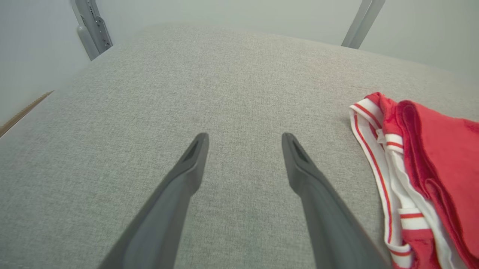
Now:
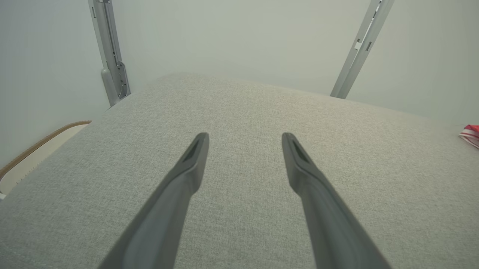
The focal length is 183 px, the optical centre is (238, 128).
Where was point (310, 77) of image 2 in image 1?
[319, 25]
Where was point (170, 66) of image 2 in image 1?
[155, 19]
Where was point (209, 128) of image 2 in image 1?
[198, 87]
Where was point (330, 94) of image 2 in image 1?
[342, 43]
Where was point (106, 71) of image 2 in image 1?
[82, 28]
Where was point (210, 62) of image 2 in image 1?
[201, 11]
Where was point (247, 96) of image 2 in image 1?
[245, 46]
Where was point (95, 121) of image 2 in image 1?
[60, 86]
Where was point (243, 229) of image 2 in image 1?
[243, 211]
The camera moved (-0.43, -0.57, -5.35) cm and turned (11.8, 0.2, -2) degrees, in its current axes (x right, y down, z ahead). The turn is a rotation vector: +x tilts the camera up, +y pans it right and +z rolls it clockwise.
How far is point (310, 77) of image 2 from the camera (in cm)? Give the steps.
In image 1: (319, 25)
Lens distortion: small
Corrected for the turn = (319, 25) rotated by (-11.8, -0.2, 2) degrees = (314, 73)
Disparity in x = 314 - 310 = 4 px, too small to triangulate
Depth ≈ 77.9 cm
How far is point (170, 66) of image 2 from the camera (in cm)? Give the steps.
In image 1: (155, 19)
Lens distortion: small
Corrected for the turn = (155, 19) rotated by (-11.8, -0.2, 2) degrees = (165, 62)
Disparity in x = 165 - 170 = -5 px, too small to triangulate
Depth ≈ 82.9 cm
